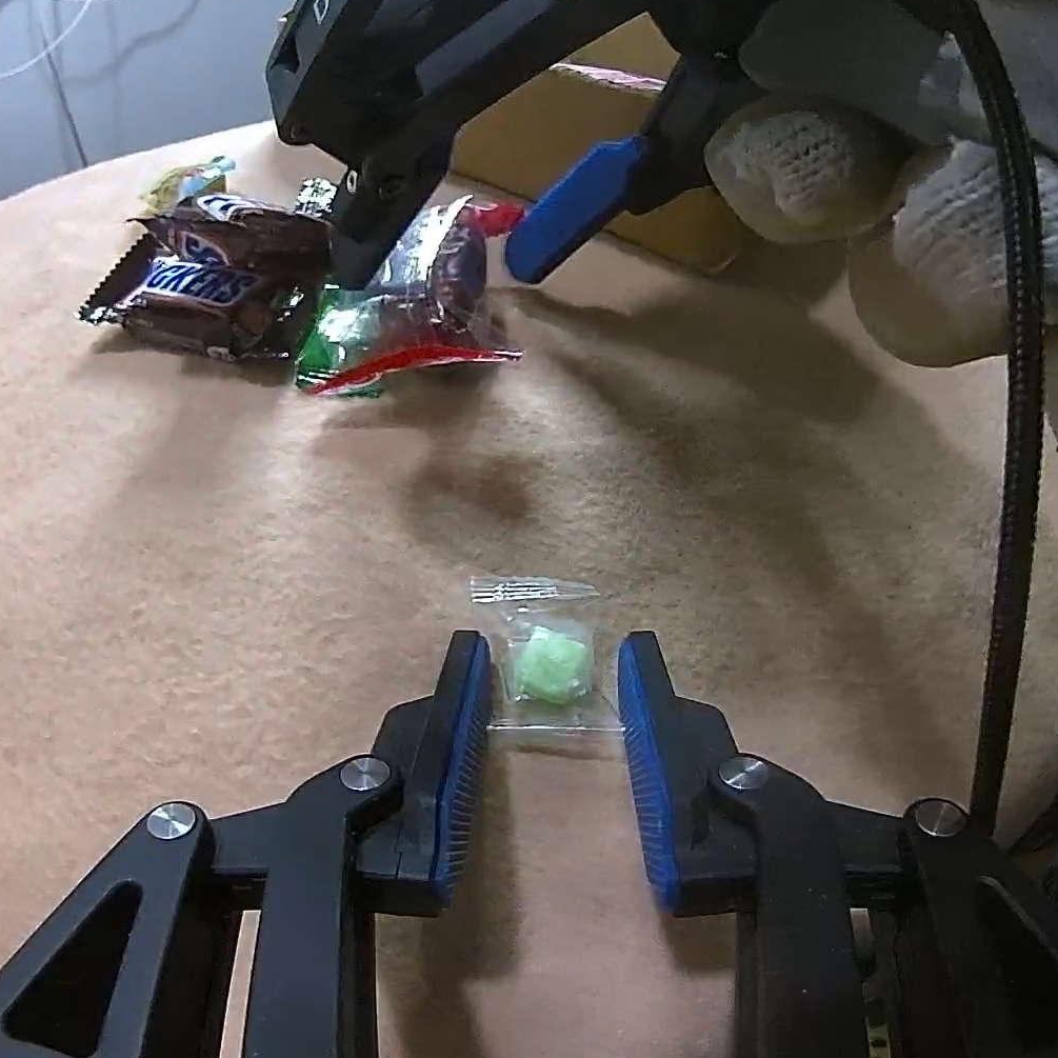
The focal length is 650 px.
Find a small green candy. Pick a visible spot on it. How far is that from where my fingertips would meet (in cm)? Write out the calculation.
Where the fingertips would meet: at (553, 652), depth ≈ 13.1 cm
Small green candy: at (552, 670), depth ≈ 12.1 cm
Ahead = object depth − fingertip depth = 12.1 − 13.1 = -1.0 cm
Right of the fingertips ≈ 0.0 cm
Down from the fingertips ≈ 0.1 cm
Distance = √(ahead² + right² + down²) = √((-1.0)² + 0.0² + 0.1²) = 1.0 cm
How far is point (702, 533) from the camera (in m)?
0.15
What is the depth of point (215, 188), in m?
0.21
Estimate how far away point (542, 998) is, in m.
0.09
